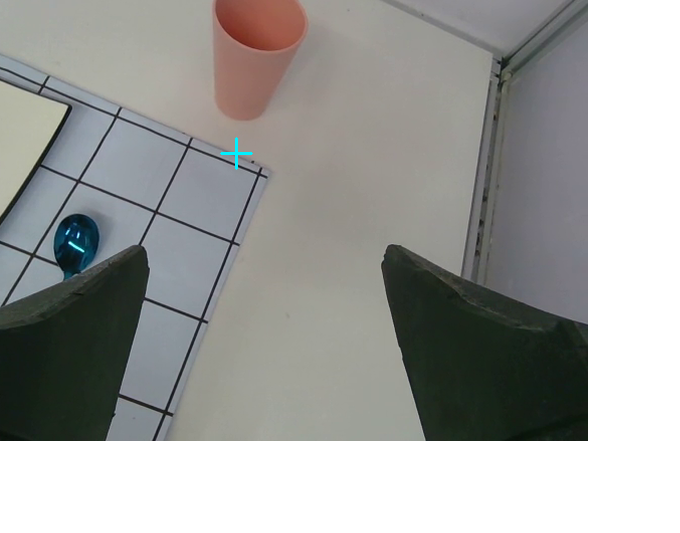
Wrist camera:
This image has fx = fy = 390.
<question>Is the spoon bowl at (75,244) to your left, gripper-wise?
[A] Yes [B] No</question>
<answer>[A] Yes</answer>
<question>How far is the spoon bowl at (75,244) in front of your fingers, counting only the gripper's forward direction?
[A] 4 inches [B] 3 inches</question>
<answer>[A] 4 inches</answer>
